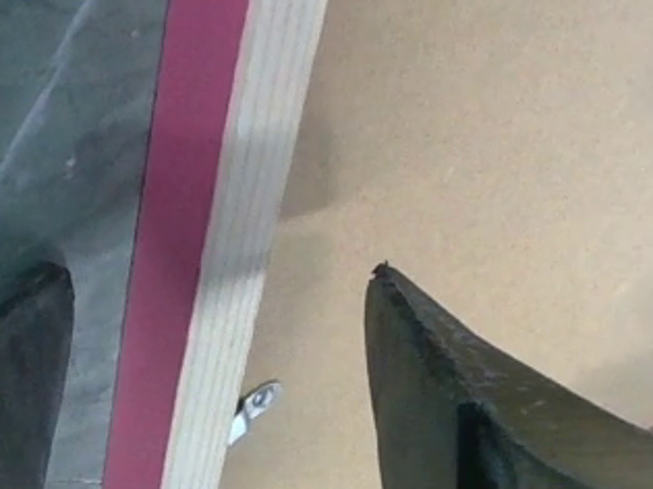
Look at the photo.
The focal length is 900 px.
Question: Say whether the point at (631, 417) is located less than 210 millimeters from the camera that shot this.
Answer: nope

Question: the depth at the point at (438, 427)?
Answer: 95 millimeters

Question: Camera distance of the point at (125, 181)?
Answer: 147 millimeters

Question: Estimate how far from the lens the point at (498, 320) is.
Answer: 250 millimeters

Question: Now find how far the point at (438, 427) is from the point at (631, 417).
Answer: 306 millimeters

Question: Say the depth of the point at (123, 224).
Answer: 153 millimeters

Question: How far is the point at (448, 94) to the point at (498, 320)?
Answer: 87 millimeters

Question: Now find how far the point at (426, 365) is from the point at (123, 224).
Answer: 70 millimeters

